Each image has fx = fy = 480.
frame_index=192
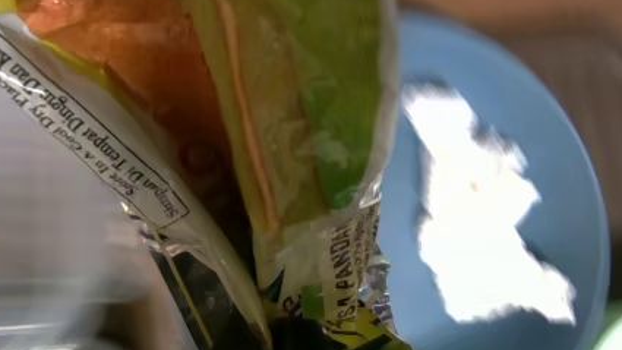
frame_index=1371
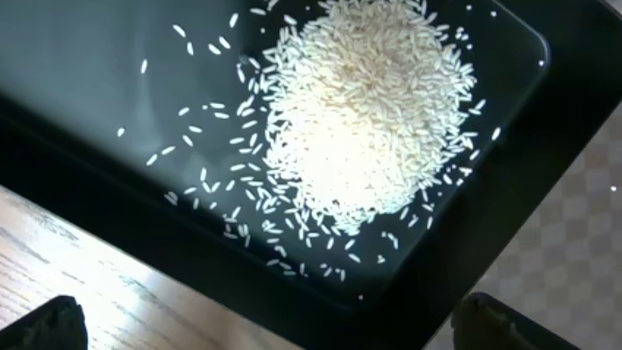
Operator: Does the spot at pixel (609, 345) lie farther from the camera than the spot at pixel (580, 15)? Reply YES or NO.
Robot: YES
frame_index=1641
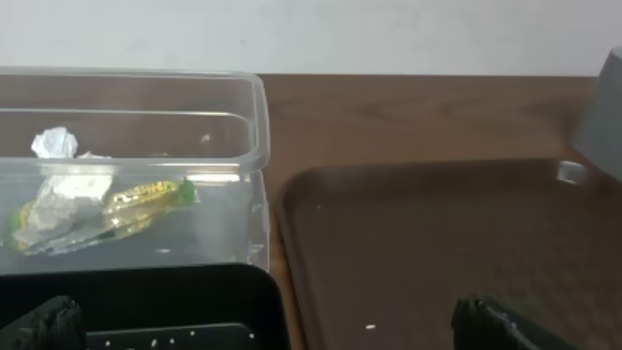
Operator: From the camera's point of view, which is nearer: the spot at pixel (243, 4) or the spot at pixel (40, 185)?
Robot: The spot at pixel (40, 185)
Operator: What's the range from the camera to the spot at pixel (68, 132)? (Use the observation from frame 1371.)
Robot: 8.2 inches
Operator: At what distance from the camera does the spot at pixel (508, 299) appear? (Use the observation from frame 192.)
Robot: 10.0 inches
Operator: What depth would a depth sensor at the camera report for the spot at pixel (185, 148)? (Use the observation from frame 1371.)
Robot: 8.6 inches
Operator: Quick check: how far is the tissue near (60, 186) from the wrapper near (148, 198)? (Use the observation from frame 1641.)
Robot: 2.0 inches
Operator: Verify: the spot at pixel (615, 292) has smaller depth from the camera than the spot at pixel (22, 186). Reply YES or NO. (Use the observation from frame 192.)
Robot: NO
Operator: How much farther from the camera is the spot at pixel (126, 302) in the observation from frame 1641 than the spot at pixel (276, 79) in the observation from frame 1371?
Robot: 2.0 inches
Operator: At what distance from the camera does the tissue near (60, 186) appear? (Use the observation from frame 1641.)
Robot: 10.5 inches
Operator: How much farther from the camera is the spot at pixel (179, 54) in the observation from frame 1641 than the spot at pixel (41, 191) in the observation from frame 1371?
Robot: 14.3 inches
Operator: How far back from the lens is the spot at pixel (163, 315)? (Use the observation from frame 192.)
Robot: 9.6 inches
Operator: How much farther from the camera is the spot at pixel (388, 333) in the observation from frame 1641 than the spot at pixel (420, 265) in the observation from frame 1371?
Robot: 1.7 inches
